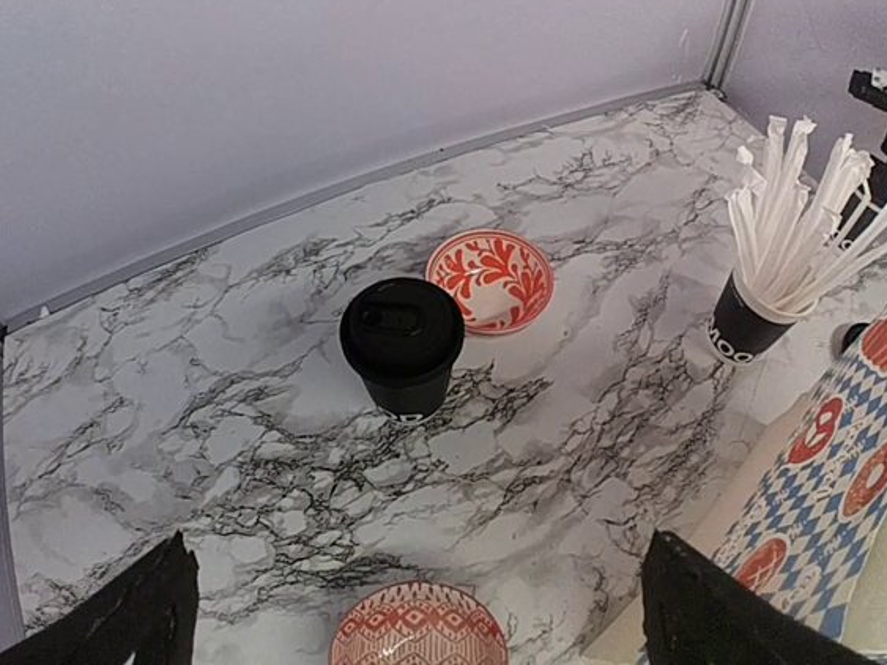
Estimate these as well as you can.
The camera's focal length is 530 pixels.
[INFO] in-hand camera vertical offset from the tool axis to the red patterned dish at pixel [408, 624]: down by 0.26 m
[INFO] the black lid sideways distance from gripper: left by 0.01 m
[INFO] gripper advance to level with the black lid: 0.27 m
